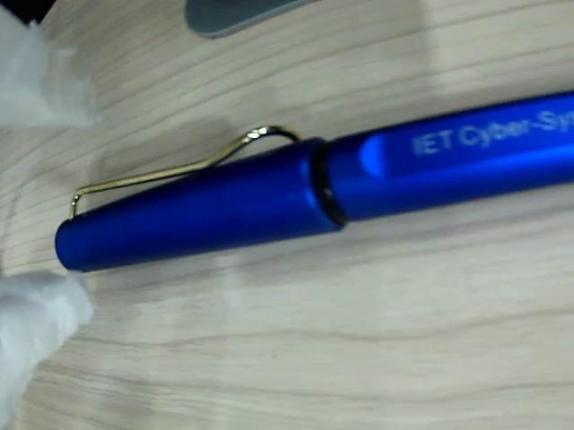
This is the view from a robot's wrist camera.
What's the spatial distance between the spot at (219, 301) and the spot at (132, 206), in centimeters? approximately 2 centimeters
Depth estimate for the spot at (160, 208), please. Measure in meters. approximately 0.08 meters
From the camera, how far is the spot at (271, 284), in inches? approximately 3 inches
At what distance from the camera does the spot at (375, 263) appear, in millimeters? approximately 71 millimeters
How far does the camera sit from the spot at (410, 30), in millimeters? approximately 77 millimeters
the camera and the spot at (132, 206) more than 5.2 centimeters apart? yes
